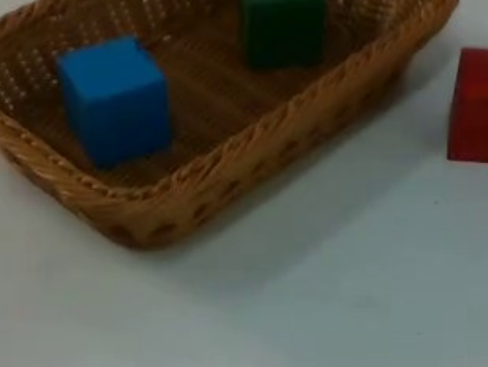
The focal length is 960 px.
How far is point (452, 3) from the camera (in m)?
0.59
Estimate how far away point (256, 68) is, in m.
0.64
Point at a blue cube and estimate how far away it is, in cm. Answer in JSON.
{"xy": [112, 81], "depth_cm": 55.1}
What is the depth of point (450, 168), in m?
0.59
